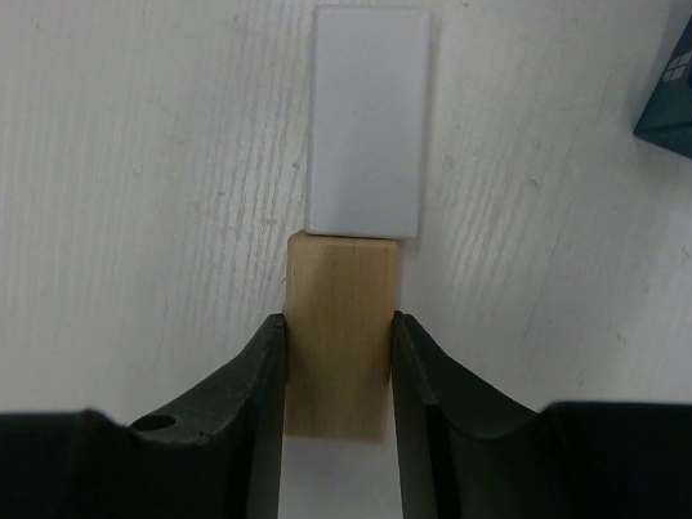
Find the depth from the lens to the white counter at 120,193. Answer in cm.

roughly 14.8 cm

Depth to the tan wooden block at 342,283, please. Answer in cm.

roughly 13.4 cm

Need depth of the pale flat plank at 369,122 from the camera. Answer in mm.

roughly 132 mm

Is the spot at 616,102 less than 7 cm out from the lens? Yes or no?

no

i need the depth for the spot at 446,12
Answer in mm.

roughly 133 mm

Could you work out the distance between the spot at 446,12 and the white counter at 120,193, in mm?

roughly 105 mm

